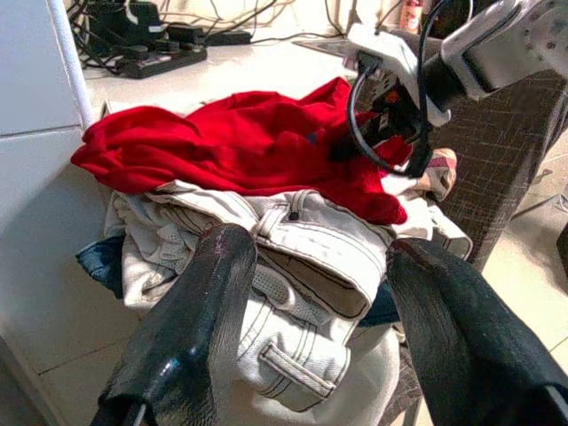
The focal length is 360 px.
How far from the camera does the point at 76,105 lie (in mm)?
322

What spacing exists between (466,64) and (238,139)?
0.228m

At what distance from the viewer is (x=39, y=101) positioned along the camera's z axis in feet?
0.995

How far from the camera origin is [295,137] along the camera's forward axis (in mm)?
396

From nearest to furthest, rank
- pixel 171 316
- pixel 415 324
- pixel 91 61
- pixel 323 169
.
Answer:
1. pixel 171 316
2. pixel 415 324
3. pixel 323 169
4. pixel 91 61

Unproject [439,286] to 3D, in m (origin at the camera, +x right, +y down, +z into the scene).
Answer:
(0.031, 0.015, 0.072)

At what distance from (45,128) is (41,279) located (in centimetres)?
16.9

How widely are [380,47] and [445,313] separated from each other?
0.904 ft

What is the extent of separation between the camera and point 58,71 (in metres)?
0.301

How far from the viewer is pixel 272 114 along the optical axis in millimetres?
429

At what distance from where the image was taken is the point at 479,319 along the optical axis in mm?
63

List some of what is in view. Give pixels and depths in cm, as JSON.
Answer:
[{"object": "waistband", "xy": [311, 258], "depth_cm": 25.4}]

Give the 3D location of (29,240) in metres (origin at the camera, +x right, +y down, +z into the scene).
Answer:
(-0.255, 0.027, 0.357)

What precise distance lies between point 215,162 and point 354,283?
174 millimetres

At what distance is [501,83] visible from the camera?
0.283 m

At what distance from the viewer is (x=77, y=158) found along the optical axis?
306 millimetres

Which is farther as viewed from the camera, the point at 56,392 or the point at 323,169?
the point at 56,392

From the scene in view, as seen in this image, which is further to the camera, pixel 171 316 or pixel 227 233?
pixel 227 233
